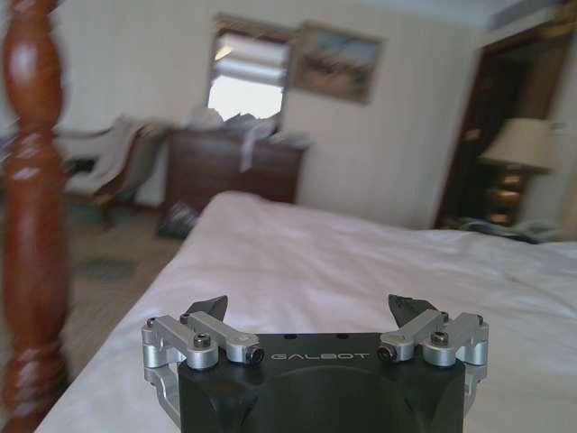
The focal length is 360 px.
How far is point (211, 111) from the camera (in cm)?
310.2
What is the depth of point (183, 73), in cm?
328.9
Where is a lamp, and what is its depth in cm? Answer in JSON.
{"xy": [521, 149], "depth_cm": 227.8}
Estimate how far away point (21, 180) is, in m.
0.49
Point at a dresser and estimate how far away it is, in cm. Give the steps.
Pixel: (205, 158)
Endpoints: (168, 172), (297, 176)
Apparent size = √((297 − 168)² + (176 − 172)²) = 129 px
Actual size ≈ 111.5 cm
Distance from the camera = focal length × actual size / apparent size = 360 × 111.5 / 129 = 311.2 cm
